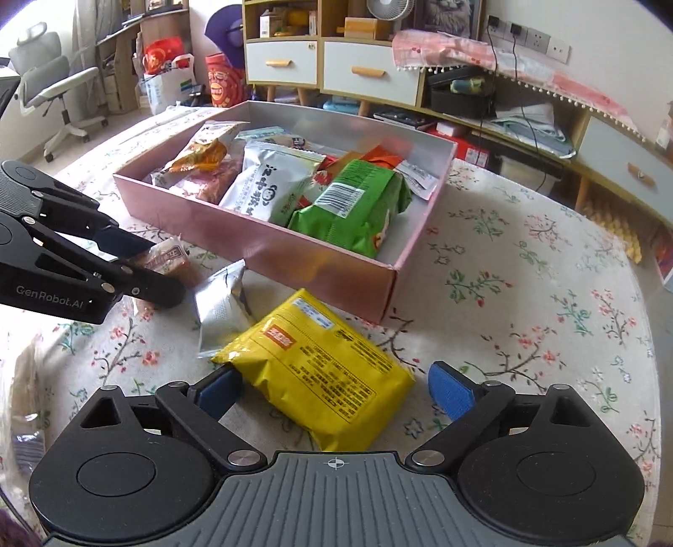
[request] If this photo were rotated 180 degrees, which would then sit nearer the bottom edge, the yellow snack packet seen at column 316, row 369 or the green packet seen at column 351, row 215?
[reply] The green packet.
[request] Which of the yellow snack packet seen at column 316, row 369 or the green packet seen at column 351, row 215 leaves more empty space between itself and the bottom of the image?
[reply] The green packet.
